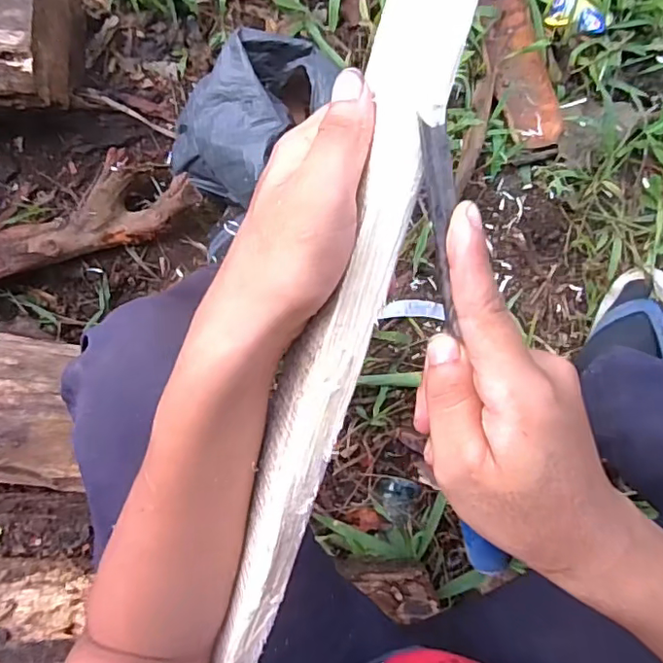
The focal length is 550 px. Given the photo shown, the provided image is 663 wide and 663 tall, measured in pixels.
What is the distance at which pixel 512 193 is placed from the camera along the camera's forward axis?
0.783m

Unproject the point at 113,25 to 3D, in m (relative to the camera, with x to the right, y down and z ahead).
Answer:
(-0.331, -0.462, 0.825)

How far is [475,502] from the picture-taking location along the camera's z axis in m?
0.224

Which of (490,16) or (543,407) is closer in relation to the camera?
(543,407)

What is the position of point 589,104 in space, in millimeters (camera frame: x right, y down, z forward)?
(380, -335, 828)

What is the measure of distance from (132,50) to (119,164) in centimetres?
23.5

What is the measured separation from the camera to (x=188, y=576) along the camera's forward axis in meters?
0.273

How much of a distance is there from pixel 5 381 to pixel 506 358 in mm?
614

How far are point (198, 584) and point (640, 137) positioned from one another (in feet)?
2.743

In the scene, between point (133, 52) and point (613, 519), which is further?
point (133, 52)

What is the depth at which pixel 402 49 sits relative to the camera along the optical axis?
22.2cm

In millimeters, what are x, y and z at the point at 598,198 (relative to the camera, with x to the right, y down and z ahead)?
(380, -189, 799)

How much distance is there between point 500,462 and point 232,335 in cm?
11.7

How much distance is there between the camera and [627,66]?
0.847m

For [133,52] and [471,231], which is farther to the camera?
[133,52]

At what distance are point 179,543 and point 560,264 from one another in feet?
2.260

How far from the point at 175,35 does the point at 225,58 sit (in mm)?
215

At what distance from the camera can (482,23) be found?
81.8 cm

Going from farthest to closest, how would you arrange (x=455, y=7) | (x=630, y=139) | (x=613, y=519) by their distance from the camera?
(x=630, y=139), (x=613, y=519), (x=455, y=7)

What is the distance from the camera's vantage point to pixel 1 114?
30.46 inches

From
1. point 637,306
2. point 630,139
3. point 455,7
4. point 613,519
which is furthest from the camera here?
point 630,139

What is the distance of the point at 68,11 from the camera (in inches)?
29.47

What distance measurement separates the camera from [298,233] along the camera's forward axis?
0.205 meters
